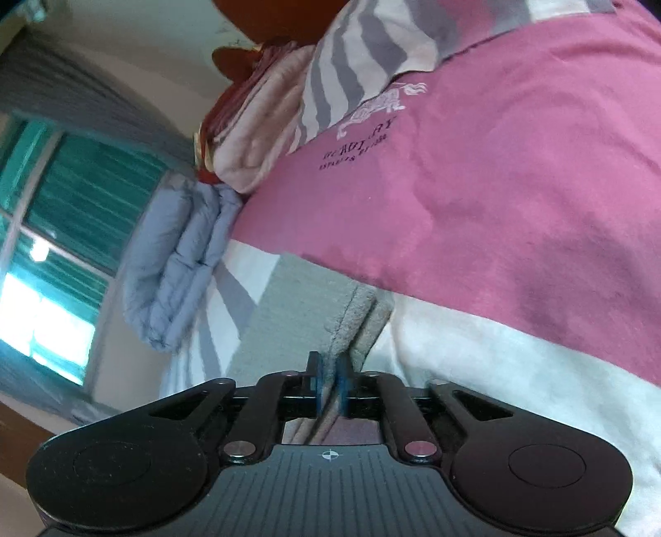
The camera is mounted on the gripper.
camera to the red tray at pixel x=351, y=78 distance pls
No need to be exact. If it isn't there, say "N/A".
N/A

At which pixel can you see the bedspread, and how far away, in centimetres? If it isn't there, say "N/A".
x=517, y=186, 13 centimetres

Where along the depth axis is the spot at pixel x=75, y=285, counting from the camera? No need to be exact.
217 centimetres

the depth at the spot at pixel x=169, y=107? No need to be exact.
142 centimetres

